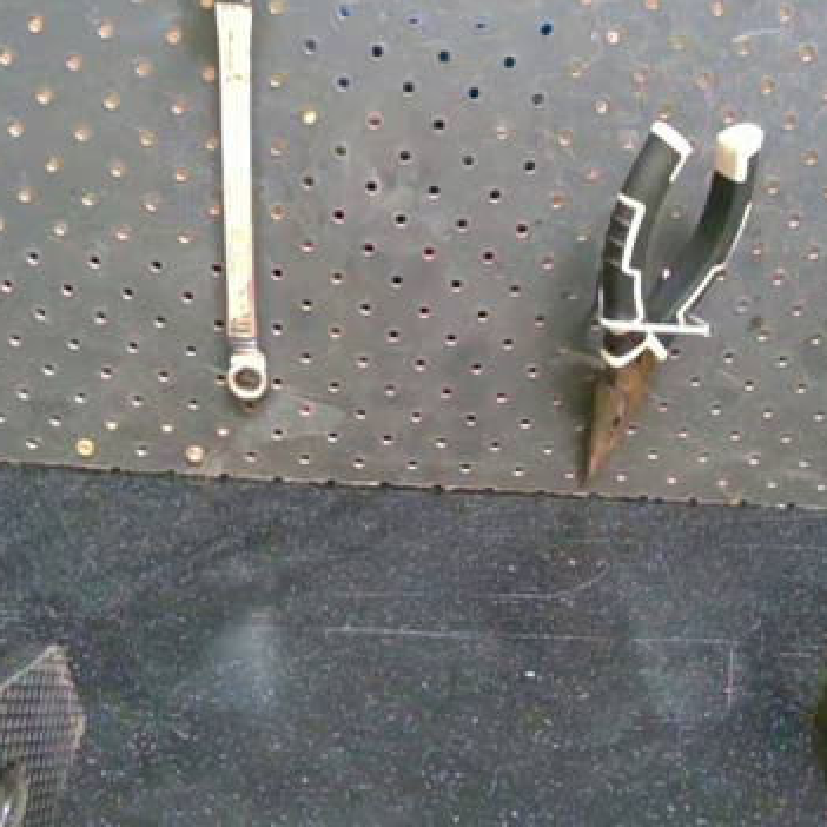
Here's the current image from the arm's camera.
<question>is the wrench at (236, 192) more right than the gripper fingers
a: No
b: Yes</question>
<answer>a: No</answer>
<question>is the pliers at (665, 276) more right than the gripper fingers
a: No
b: Yes</question>
<answer>b: Yes</answer>
<question>how far forward along the approach axis is the pliers at (665, 276) relative to the finger tips
a: 24.5 cm
b: 11.6 cm</question>
<answer>a: 24.5 cm</answer>
